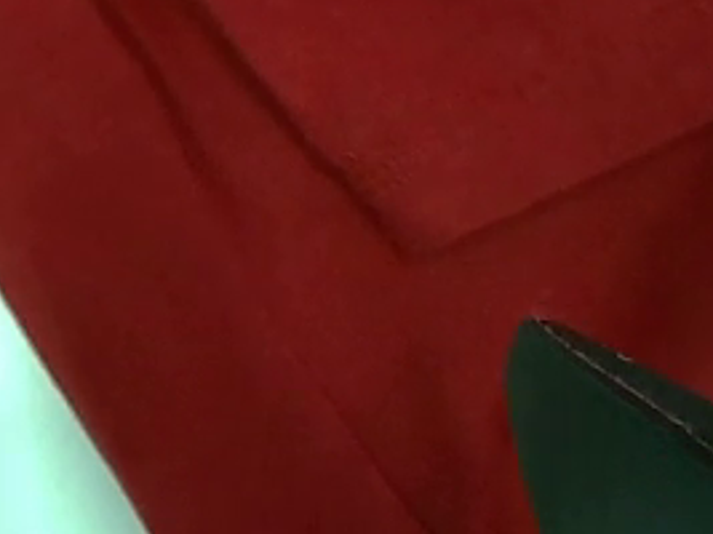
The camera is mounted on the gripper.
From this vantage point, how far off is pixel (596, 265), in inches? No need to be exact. Looks like 9 in.
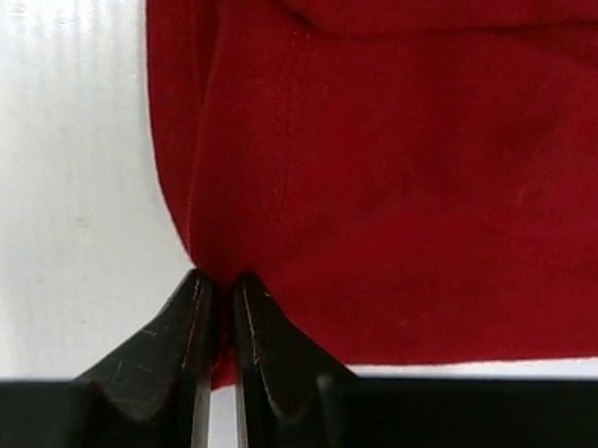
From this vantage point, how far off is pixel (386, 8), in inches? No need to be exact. Looks like 6 in.
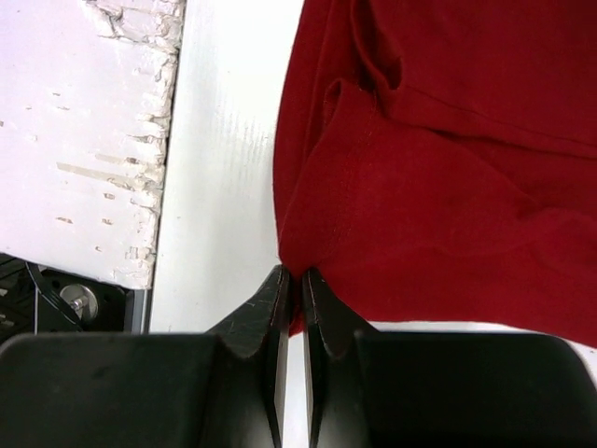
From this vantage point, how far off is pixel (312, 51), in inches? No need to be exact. Looks like 7 in.
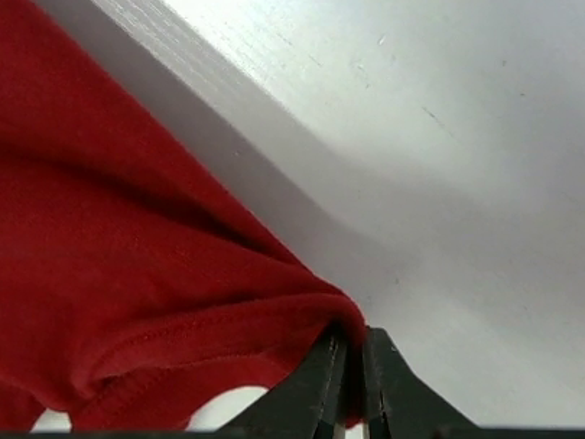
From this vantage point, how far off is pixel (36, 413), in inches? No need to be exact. Looks like 8 in.
